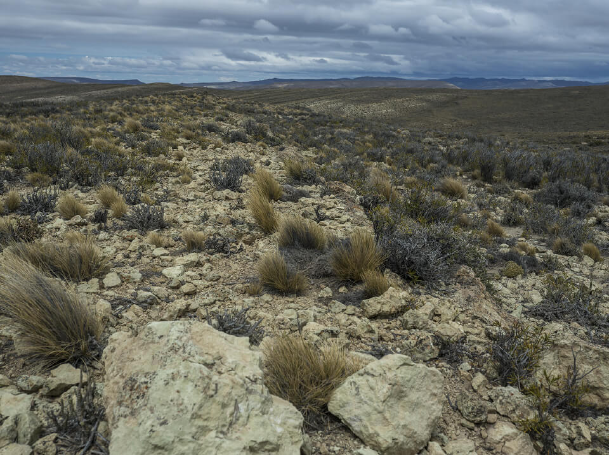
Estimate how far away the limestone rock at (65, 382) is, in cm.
199.4
